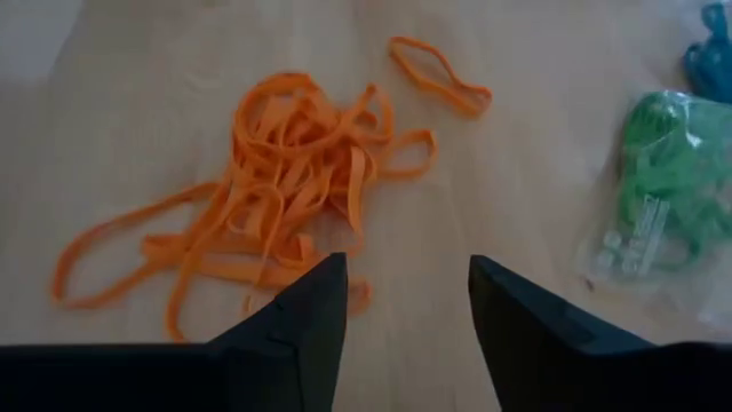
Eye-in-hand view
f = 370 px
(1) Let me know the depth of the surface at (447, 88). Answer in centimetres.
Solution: 23 centimetres
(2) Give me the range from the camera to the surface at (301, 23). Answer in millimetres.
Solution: 248 millimetres
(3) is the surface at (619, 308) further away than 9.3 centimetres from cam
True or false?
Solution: true
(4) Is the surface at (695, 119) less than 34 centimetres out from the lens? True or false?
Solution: true
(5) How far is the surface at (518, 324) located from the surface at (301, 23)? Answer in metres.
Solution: 0.24 metres
